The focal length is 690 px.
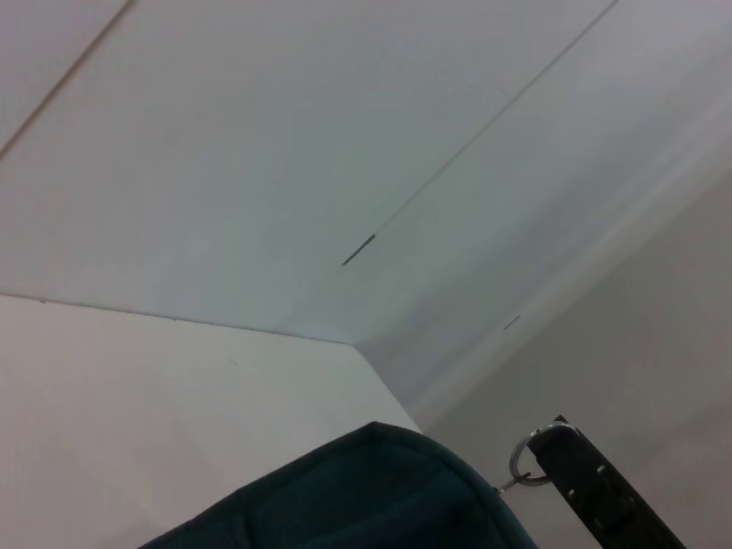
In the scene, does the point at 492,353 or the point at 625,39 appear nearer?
the point at 625,39

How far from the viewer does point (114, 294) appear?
494 millimetres

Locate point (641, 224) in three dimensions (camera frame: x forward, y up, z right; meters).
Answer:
(1.365, 0.103, 0.549)

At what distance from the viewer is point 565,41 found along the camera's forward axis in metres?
0.585

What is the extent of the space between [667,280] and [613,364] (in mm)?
217

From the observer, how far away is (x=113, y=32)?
1.048 feet

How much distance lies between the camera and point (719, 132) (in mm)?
1159

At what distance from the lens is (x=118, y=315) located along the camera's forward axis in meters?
0.524

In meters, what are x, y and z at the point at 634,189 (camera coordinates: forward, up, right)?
(1.108, 0.139, 0.435)

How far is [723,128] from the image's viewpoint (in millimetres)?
1157

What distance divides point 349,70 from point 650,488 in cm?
140.8

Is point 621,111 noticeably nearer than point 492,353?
Yes

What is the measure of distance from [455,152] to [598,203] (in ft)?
1.649

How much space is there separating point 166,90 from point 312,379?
0.434 m

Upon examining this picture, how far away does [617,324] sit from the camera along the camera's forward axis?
1.567m

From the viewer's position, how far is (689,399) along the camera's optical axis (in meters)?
1.525

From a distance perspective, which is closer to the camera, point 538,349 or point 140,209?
point 140,209
